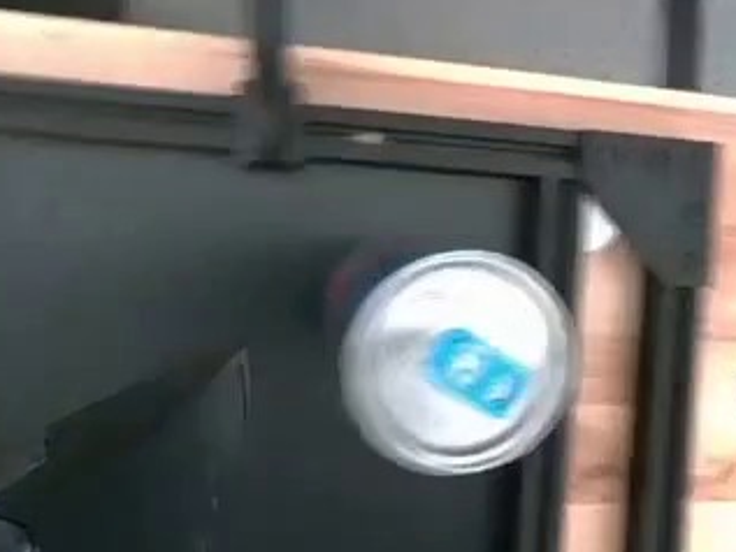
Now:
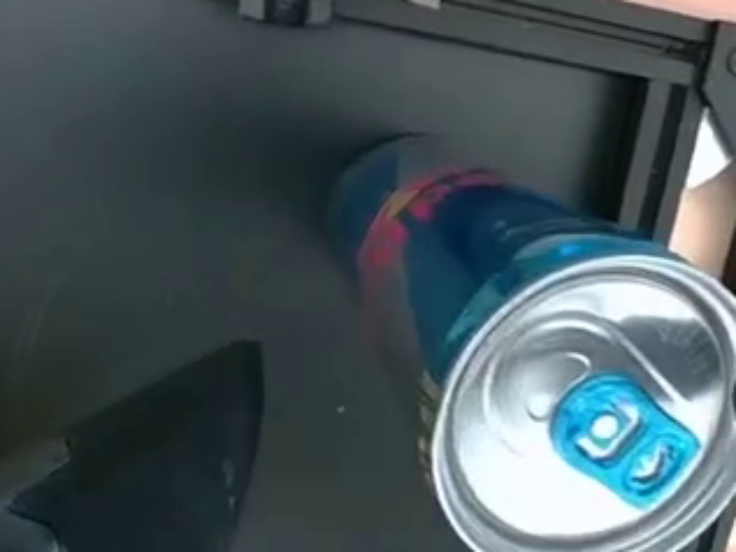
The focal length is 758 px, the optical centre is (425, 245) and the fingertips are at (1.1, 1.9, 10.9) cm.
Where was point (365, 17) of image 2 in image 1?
[330, 155]
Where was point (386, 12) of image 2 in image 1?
[345, 151]
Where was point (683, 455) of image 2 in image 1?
[524, 382]
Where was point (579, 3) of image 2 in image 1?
[484, 129]
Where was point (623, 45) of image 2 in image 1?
[519, 155]
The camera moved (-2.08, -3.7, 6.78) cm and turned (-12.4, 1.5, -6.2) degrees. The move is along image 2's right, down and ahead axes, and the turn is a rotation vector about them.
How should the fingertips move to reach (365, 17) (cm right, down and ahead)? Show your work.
Match in image 1: (330, 155)
Lens distortion: small
With the camera's turn undone = (330, 155) rotated by (12.4, -1.5, 6.2) degrees = (324, -31)
Parallax in y = -31 - 17 = -48 px
Pixels from centre = -31 - 245 = -276 px
Depth = (focal length * move down - pixels from centre * move ahead) / parallax = (758 * (-3.7) - (-276) * 6.78) / (-48) = (-2804.6 - (-1871.28)) / (-48) = -933.32 / (-48) = 19.4 cm
Right of the camera = (x - centre x) * depth / focal length = (365 - 425) * 19.4 / 758 = -1.5 cm
Down from the camera = (y - centre y) * depth / focal length = (17 - 245) * 19.4 / 758 = -5.8 cm
From the fingertips = (right, down, depth) - fingertips = (-1.5, -5.8, 19.4) - (1.1, 1.9, 10.9) = (-2.6, -7.7, 8.5) cm
Would closing now pinch that exact spot? no
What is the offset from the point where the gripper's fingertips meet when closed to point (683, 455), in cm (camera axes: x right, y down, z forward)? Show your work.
Match in image 1: (524, 382)
Lens distortion: small
With the camera's turn undone = (524, 382) rotated by (12.4, -1.5, 6.2) degrees = (496, 225)
Parallax in y = 225 - 455 = -230 px
Pixels from centre = 225 - 245 = -20 px
Depth = (focal length * move down - pixels from centre * move ahead) / parallax = (758 * (-3.7) - (-20) * 6.78) / (-230) = (-2804.6 - (-135.6)) / (-230) = -2669 / (-230) = 11.6 cm
Right of the camera = (x - centre x) * depth / focal length = (683 - 425) * 11.6 / 758 = 3.9 cm
Down from the camera = (y - centre y) * depth / focal length = (455 - 245) * 11.6 / 758 = 3.2 cm
From the fingertips = (right, down, depth) - fingertips = (3.9, 3.2, 11.6) - (1.1, 1.9, 10.9) = (2.8, 1.3, 0.7) cm
Would closing now pinch that exact spot? maybe
